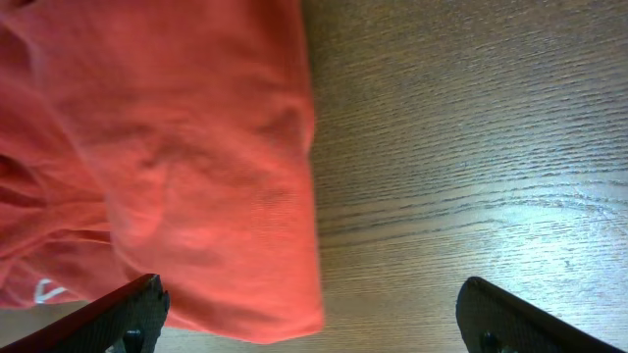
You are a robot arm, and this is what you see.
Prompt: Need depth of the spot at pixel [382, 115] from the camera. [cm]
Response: 16.5 cm.

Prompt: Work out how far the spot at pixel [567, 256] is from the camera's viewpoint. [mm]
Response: 180 mm.

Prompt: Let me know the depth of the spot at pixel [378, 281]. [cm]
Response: 20.8 cm.

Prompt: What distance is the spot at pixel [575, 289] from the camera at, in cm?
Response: 18.8 cm.

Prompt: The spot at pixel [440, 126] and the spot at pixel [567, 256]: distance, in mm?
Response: 109 mm.

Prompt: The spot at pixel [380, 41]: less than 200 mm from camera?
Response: Yes.

